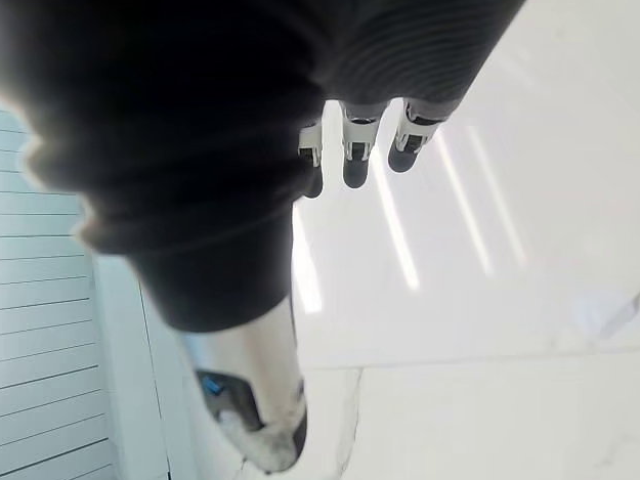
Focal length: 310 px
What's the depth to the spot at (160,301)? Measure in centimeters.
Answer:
From where the picture was taken, the spot at (160,301) is about 6.5 cm away.
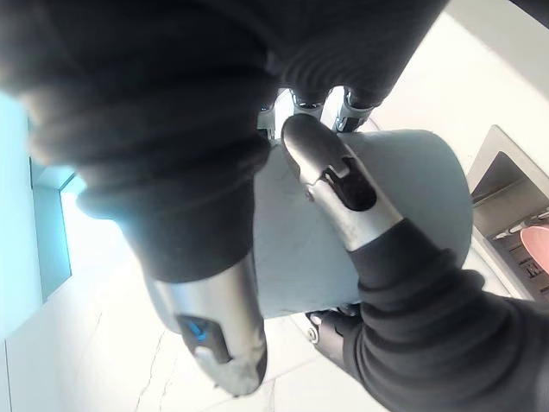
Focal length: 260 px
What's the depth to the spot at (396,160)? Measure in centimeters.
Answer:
From where the picture was taken, the spot at (396,160) is about 10.9 cm away.
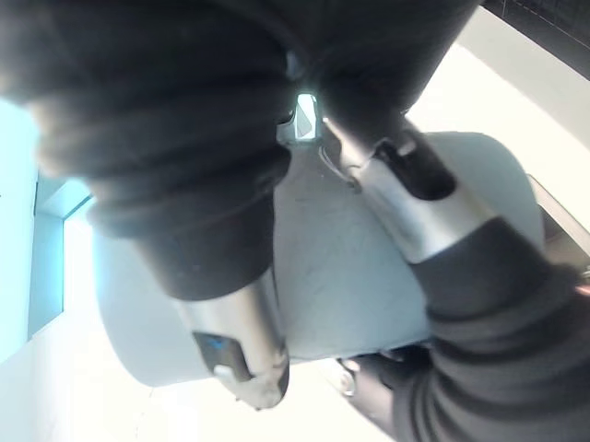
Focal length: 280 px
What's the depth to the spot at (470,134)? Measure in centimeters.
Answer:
From where the picture was taken, the spot at (470,134) is about 9.6 cm away.
